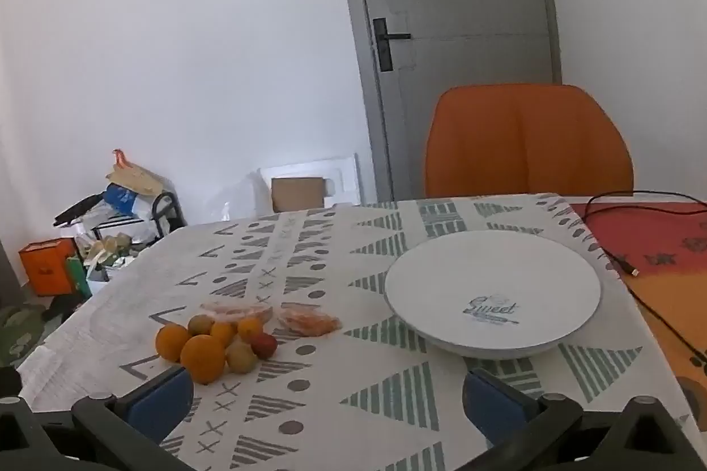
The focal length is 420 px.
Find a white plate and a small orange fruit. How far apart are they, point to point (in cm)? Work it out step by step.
White plate: at (497, 295), depth ~ 39.8 cm
Small orange fruit: at (204, 354), depth ~ 35.6 cm
Offset in the image plane ~ 28.1 cm
Depth offset = 39.8 - 35.6 = 4.2 cm
Straight-line distance = sqrt(offset in the image plane**2 + depth offset**2) = sqrt(28.1**2 + 4.2**2) = 28.4 cm
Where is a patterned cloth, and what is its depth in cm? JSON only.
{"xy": [362, 405], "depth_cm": 31.3}
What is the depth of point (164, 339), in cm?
39.0
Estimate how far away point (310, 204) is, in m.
1.908
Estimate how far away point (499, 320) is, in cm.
36.4
